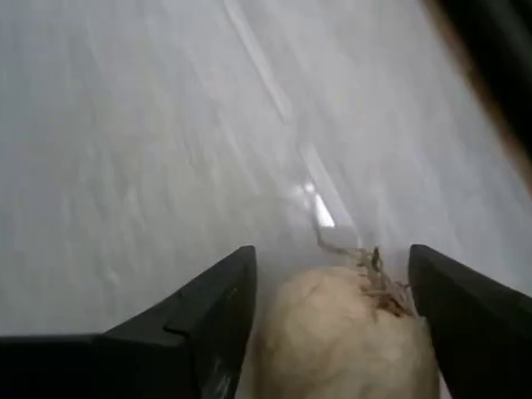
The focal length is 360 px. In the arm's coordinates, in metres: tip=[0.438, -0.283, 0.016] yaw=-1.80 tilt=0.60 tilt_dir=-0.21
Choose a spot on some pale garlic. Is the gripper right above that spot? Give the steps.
Pale garlic: at (337, 338)
Where the gripper would land: (334, 263)
Gap right in the picture ≈ -0.002 m
Gap up in the picture ≈ -0.019 m
Picture right, in the arm's axes = (cos(yaw), sin(yaw)) = (cos(-1.80), sin(-1.80)) = (-0.227, -0.974)
Picture up, in the arm's axes = (-sin(yaw), cos(yaw)) = (0.974, -0.227)
Move = gap right · picture right + gap up · picture up = -0.002 · (-0.227, -0.974) + (-0.019) · (0.974, -0.227) = (-0.018, 0.006) m
Goal = tip + move = (0.438, -0.283) + (-0.018, 0.006) = (0.420, -0.277) m
Distance to move = √((-0.018)² + 0.006²) = 0.019 m
Lined up (within 0.02 m)? 0.019 < 0.02, so yes
